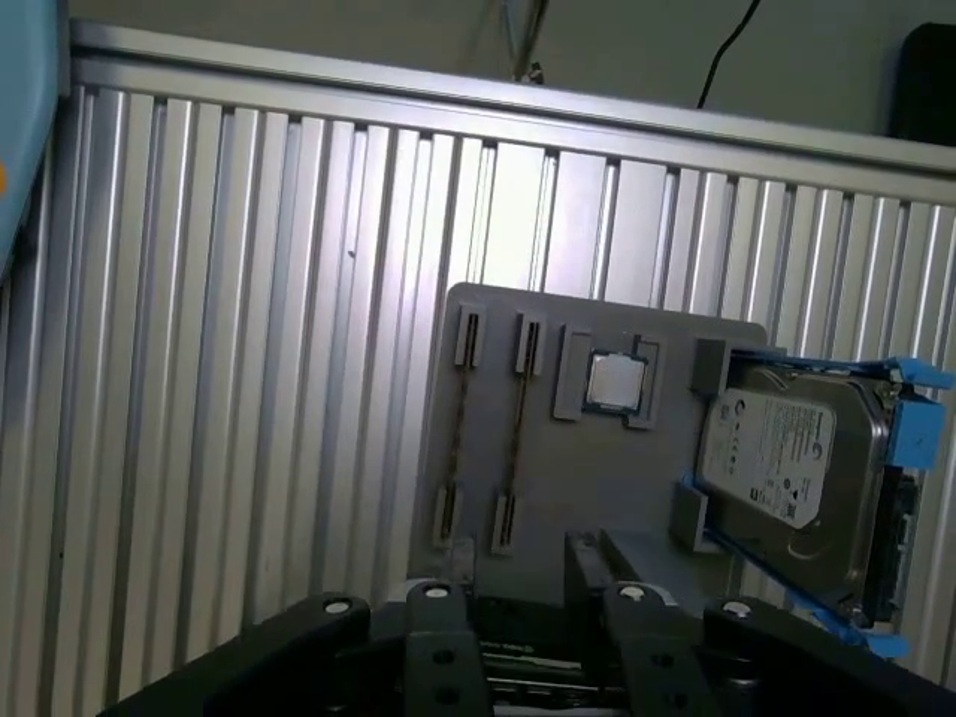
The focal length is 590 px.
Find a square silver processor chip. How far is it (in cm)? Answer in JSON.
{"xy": [616, 380], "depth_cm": 36.0}
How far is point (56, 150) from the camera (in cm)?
34.9
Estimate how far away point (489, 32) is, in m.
0.962
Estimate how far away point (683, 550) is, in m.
0.382
